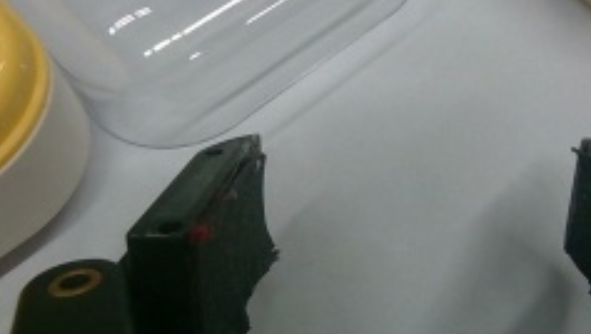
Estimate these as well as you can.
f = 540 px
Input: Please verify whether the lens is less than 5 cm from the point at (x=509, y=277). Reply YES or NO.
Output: NO.
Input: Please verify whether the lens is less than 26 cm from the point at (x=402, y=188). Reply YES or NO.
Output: YES.
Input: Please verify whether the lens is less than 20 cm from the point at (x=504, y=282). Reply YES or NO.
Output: YES.
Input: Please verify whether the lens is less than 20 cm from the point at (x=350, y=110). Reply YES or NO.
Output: YES.
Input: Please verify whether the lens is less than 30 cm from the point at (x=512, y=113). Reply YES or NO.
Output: YES.
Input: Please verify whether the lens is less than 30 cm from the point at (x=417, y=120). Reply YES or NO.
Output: YES.
